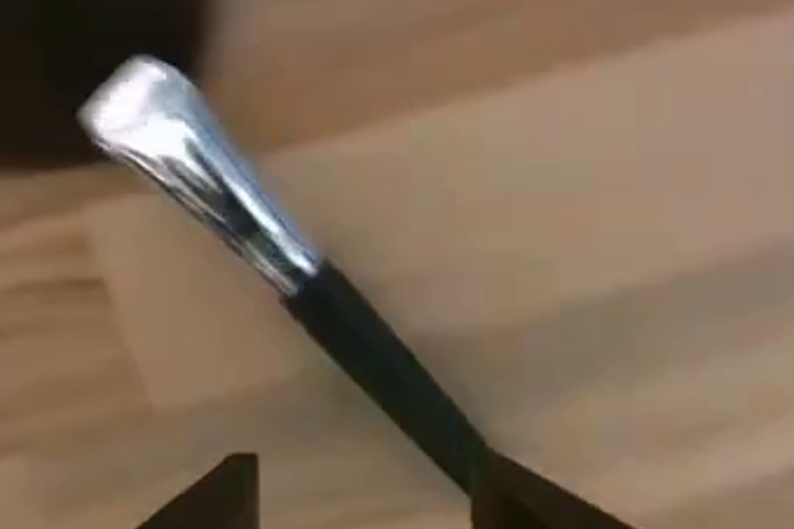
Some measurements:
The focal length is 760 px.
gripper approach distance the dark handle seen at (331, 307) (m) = 0.044
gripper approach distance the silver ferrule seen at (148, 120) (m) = 0.044
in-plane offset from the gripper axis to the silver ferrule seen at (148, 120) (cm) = 3.7 to the left; 5.0 up
